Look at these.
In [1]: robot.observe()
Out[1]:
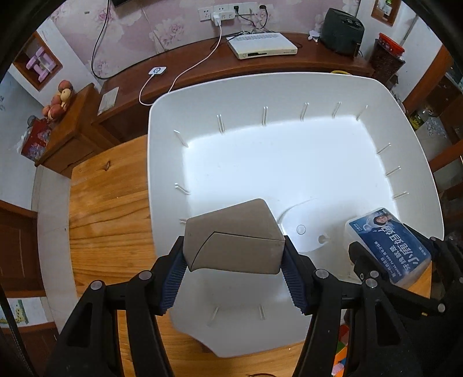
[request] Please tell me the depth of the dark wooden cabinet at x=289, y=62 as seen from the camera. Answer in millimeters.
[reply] About 622 mm.
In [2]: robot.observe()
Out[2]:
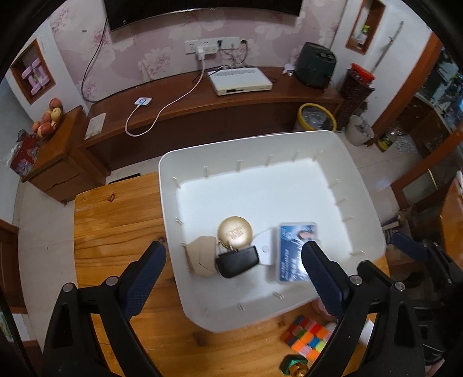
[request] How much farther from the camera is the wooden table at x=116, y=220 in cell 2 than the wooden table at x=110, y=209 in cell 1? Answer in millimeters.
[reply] 54 mm.
